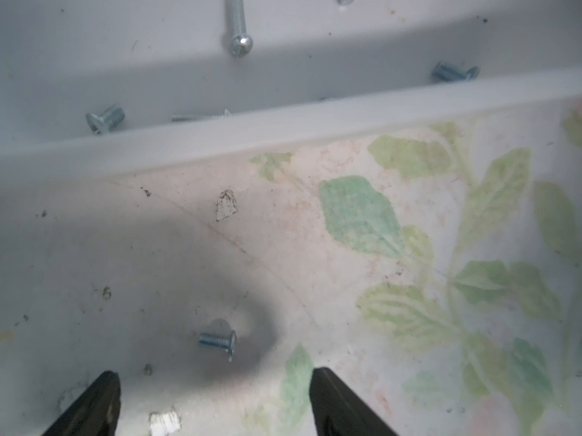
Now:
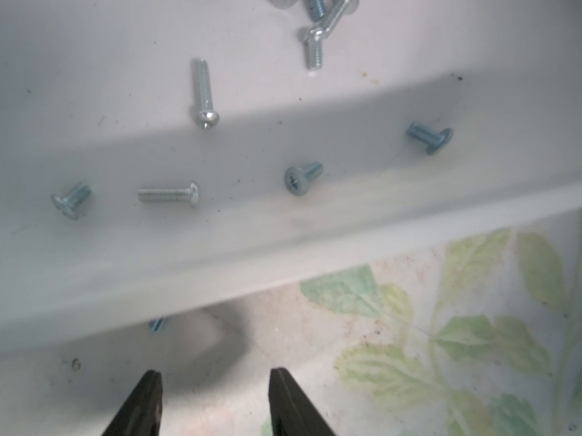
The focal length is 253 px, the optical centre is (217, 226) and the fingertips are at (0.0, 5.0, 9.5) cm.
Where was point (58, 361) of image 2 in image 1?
[89, 289]
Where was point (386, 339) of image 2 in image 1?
[407, 281]
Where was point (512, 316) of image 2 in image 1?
[527, 262]
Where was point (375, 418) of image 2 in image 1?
[394, 357]
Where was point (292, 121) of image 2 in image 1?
[322, 55]
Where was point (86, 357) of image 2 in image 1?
[117, 286]
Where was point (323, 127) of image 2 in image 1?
[352, 63]
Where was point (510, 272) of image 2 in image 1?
[526, 220]
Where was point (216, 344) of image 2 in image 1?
[243, 278]
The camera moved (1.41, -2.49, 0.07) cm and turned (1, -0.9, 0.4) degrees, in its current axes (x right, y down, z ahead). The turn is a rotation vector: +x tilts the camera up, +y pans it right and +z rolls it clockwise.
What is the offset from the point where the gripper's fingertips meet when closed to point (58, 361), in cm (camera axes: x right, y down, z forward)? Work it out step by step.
In image 1: (89, 289)
Lens distortion: small
With the camera's turn undone = (89, 289) rotated by (-1, 0.9, -0.4) degrees = (94, 294)
Shift in y = 294 - 361 = -67 px
Pixels from centre = 294 - 226 = 68 px
Depth = (focal length * move down - pixels from centre * move ahead) / shift = (253 * (-2.49) - 68 * 0.07) / (-67) = (-629.97 - 4.76) / (-67) = -634.73 / (-67) = 9.5 cm
Right of the camera: about -6.0 cm
Down from the camera: about 4.7 cm
From the fingertips = (right, down, depth) - fingertips = (-6.0, 4.7, 9.5) - (0.0, 5.0, 9.5) = (-6.0, -0.3, 0.0) cm
If I closed now, would that point be between the fingertips? no
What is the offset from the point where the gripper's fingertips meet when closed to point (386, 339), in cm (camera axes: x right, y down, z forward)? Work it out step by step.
In image 1: (407, 281)
Lens distortion: small
With the camera's turn undone = (407, 281) rotated by (-1, 0.9, -0.4) degrees = (414, 285)
Shift in y = 285 - 339 = -54 px
Pixels from centre = 285 - 226 = 59 px
Depth = (focal length * move down - pixels from centre * move ahead) / shift = (253 * (-2.49) - 59 * 0.07) / (-54) = (-629.97 - 4.13) / (-54) = -634.1 / (-54) = 11.7 cm
Right of the camera: about 7.9 cm
Down from the camera: about 4.9 cm
From the fingertips = (right, down, depth) - fingertips = (7.9, 4.9, 11.7) - (0.0, 5.0, 9.5) = (7.9, -0.1, 2.2) cm
If I closed now, would that point be between the fingertips? no
